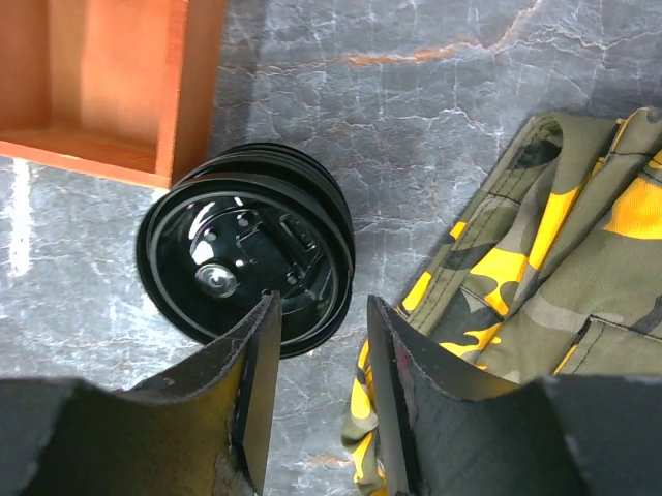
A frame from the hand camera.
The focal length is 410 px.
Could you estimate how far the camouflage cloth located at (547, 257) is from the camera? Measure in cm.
21.0
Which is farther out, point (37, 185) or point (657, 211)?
point (37, 185)
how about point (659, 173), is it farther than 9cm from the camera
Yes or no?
Yes
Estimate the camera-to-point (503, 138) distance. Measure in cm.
21.5
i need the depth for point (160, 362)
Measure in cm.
27.2
